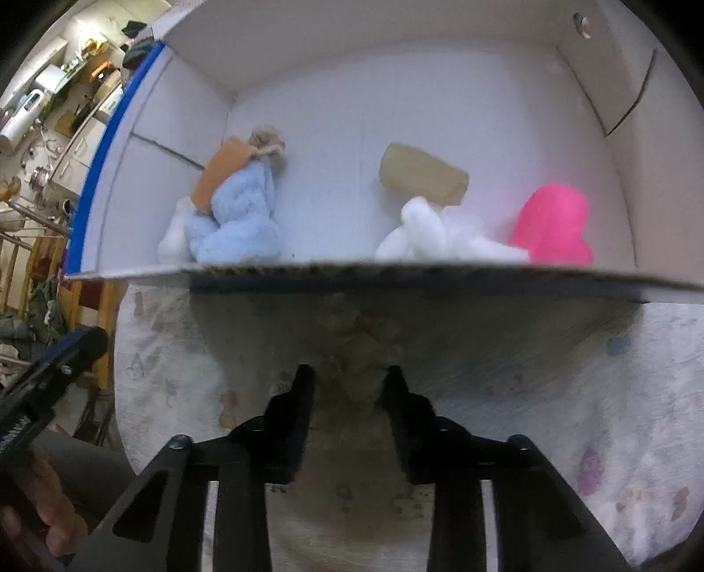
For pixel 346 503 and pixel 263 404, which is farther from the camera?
pixel 263 404

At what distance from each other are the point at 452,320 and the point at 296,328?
3.43 inches

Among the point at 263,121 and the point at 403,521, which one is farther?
the point at 263,121

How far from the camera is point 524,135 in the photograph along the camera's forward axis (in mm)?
114

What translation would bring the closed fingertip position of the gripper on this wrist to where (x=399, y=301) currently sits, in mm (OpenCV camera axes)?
(25, -39, 9)

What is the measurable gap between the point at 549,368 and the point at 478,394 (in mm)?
40

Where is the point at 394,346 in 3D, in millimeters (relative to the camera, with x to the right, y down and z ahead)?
(23, 21, 134)

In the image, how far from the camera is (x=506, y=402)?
0.109 meters

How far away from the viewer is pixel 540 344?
0.357 ft

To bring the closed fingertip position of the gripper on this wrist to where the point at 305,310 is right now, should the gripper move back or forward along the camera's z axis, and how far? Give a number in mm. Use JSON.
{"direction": "forward", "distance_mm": 27}

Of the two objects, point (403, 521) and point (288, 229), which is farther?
point (288, 229)

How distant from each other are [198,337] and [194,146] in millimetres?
168

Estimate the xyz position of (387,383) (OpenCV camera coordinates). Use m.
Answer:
(0.017, 0.035, 0.117)

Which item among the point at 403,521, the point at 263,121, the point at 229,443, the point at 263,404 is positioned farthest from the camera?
the point at 263,121

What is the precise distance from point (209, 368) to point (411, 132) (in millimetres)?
211

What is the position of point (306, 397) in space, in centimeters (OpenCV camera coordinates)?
(-1.8, 3.8, 10.8)

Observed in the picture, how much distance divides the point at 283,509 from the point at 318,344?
10.9 cm

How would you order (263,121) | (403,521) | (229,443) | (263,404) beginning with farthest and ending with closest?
(263,121) → (263,404) → (403,521) → (229,443)

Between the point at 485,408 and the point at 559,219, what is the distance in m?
0.092

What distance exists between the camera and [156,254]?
0.166 m

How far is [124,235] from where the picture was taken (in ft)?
0.445

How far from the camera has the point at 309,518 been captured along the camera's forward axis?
12.2 cm

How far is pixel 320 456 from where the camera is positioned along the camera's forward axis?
13.2 centimetres

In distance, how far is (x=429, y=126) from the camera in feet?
0.449

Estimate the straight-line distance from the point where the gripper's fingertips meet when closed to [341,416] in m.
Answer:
0.023

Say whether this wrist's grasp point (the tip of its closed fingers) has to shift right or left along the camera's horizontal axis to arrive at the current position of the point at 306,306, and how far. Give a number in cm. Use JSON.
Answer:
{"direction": "left", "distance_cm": 2.7}

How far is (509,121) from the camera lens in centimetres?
11.7
